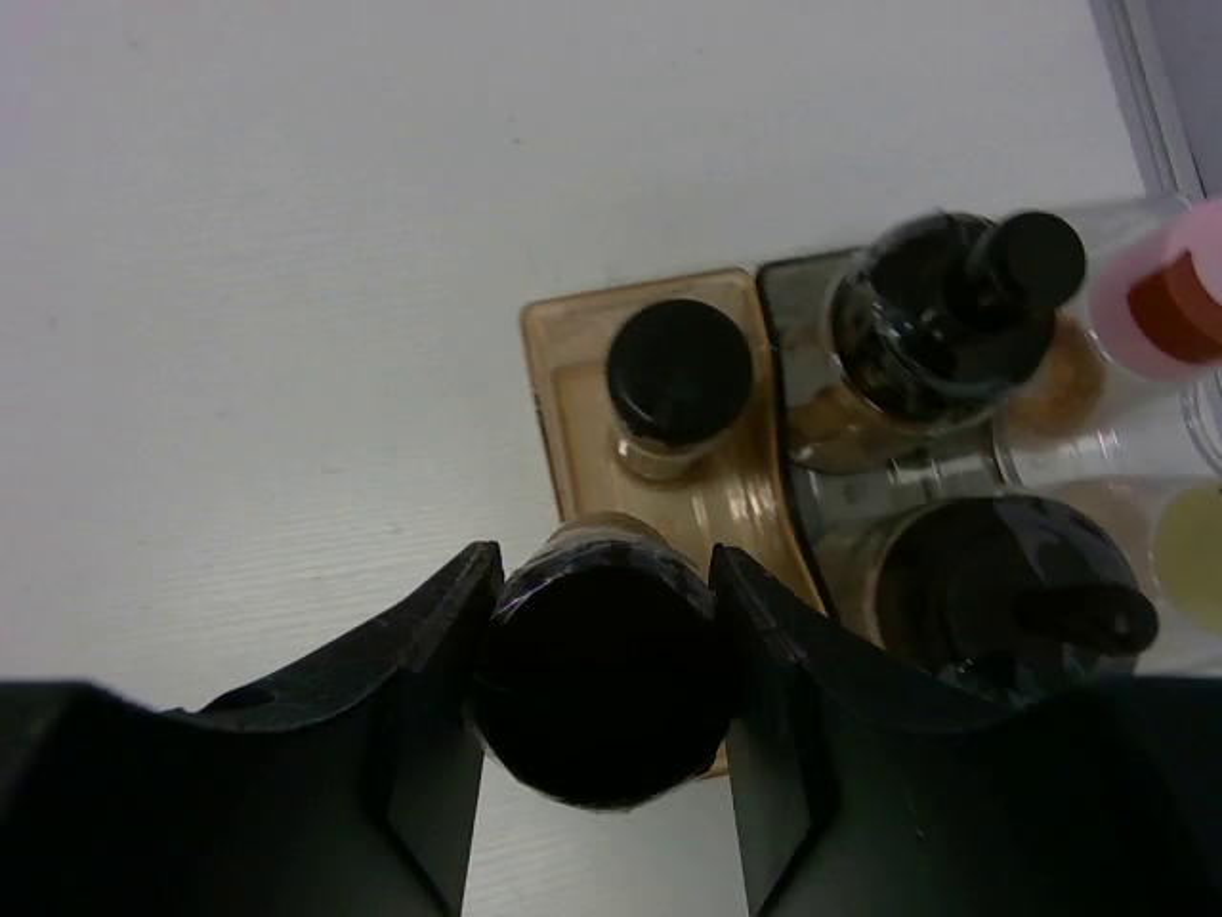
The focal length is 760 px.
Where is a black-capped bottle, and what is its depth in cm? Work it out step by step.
Location: (602, 669)
Endpoints: (554, 799), (665, 543)
Span in pixels = √((665 - 554)² + (799 - 543)²) = 279 px
Actual span ≈ 4.0 cm
Distance = focal length × actual span / span in pixels = 760 × 4.0 / 279 = 10.9 cm
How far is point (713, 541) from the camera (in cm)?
30.2
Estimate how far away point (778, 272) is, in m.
0.26
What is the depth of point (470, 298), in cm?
31.7
